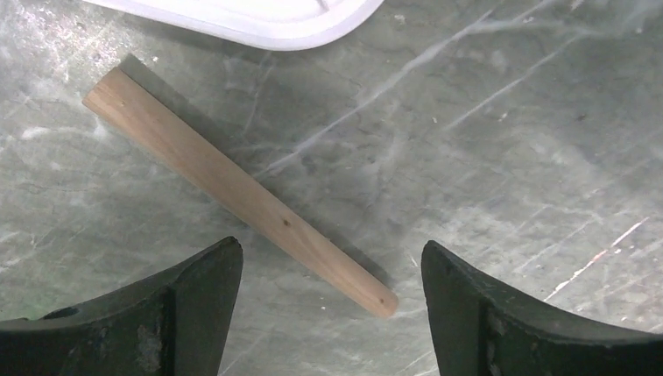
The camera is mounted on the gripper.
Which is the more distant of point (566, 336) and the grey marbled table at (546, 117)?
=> grey marbled table at (546, 117)
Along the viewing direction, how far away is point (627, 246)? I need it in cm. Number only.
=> 21.1
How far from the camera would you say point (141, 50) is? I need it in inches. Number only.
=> 4.5
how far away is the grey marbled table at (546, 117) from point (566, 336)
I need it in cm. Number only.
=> 12.5
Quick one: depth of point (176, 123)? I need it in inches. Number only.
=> 4.8
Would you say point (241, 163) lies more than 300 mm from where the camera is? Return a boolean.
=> False
